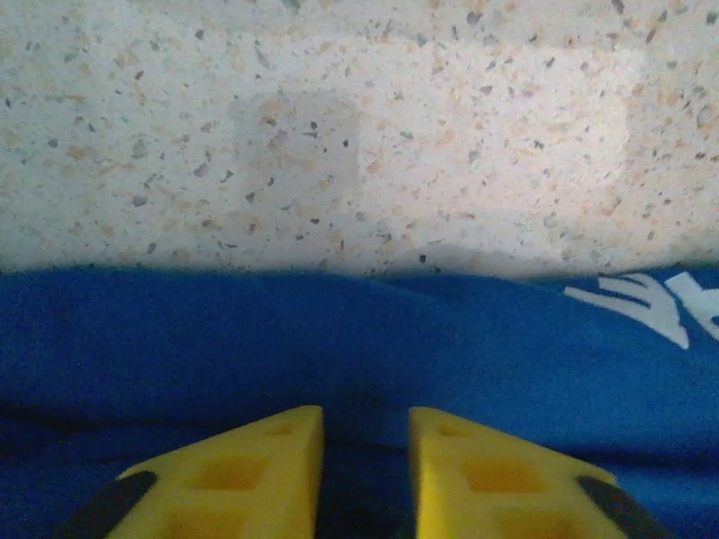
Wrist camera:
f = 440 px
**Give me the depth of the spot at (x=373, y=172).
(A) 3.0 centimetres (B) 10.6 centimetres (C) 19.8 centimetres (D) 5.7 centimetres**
(B) 10.6 centimetres

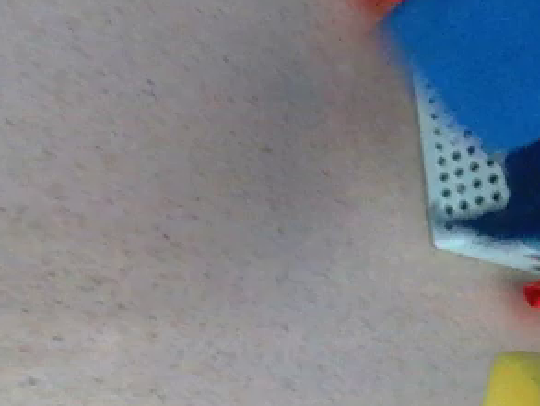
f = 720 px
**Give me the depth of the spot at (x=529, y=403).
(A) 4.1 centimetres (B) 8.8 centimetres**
(B) 8.8 centimetres

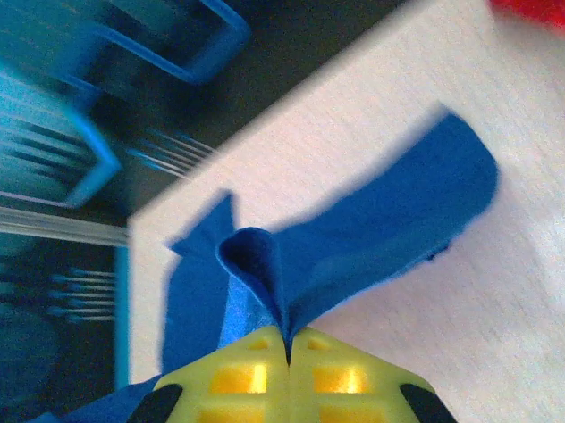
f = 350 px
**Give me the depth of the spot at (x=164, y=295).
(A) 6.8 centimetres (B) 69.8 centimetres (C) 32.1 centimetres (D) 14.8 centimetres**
(B) 69.8 centimetres

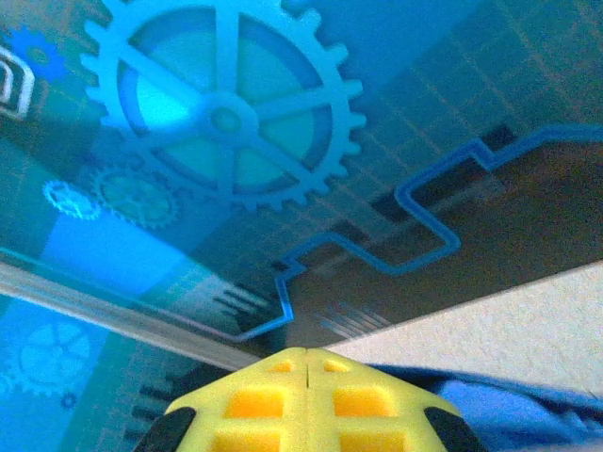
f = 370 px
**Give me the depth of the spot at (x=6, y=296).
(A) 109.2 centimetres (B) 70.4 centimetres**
(B) 70.4 centimetres

